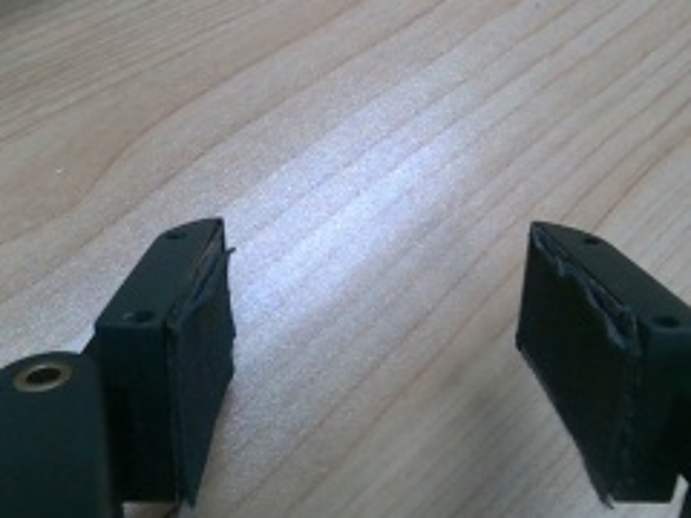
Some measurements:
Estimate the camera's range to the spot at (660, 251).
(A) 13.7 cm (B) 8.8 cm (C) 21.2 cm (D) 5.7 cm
A

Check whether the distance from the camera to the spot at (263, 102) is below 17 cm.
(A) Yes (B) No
A

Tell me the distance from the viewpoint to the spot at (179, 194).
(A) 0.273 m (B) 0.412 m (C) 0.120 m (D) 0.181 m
C

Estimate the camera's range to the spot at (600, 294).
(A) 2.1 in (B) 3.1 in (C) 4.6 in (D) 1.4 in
B

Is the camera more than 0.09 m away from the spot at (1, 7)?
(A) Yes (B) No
A

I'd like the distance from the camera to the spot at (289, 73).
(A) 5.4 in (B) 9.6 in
A

